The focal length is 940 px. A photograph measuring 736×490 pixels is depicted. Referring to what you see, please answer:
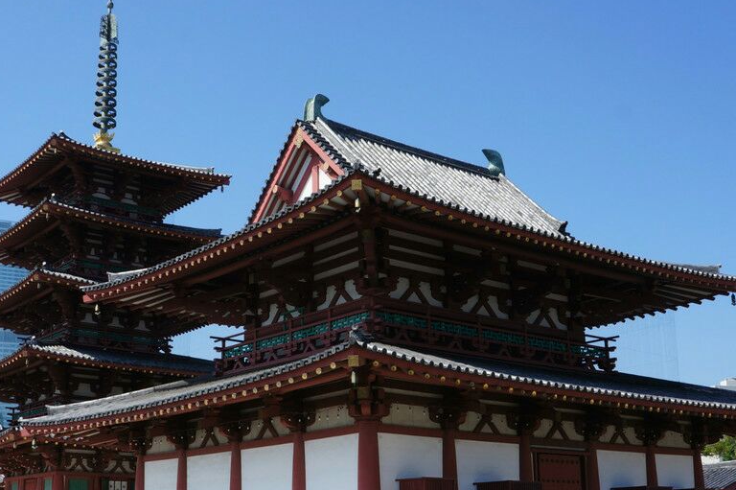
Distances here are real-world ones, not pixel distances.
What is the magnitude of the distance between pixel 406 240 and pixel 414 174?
5.33 m

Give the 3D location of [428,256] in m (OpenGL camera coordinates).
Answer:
(1.58, -0.31, -24.81)

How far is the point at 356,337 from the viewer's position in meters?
19.4

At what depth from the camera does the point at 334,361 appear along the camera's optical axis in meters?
19.1

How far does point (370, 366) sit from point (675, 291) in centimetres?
1367

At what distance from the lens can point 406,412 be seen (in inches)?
877

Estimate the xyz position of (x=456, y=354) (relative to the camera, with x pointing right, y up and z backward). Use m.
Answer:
(2.21, -2.74, -23.57)

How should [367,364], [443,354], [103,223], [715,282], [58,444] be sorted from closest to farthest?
[367,364]
[443,354]
[715,282]
[58,444]
[103,223]

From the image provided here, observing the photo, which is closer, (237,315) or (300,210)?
(300,210)

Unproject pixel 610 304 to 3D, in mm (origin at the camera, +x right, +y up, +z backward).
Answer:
(7424, -1847, -29350)

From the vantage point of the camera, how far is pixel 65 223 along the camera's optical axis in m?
44.1

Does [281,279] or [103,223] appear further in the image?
[103,223]

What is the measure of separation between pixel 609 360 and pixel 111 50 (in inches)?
1544

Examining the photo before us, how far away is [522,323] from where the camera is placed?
85.9 ft

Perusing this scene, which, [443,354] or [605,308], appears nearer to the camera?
[443,354]

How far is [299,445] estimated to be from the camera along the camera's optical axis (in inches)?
902

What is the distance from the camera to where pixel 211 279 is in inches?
1071

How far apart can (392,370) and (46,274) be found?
26.6 m

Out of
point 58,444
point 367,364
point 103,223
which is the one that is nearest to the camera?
point 367,364

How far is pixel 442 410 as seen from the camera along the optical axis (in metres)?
22.6

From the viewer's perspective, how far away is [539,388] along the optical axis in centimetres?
2104

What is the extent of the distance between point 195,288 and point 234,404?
449cm

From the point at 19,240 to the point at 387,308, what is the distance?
30.4 metres
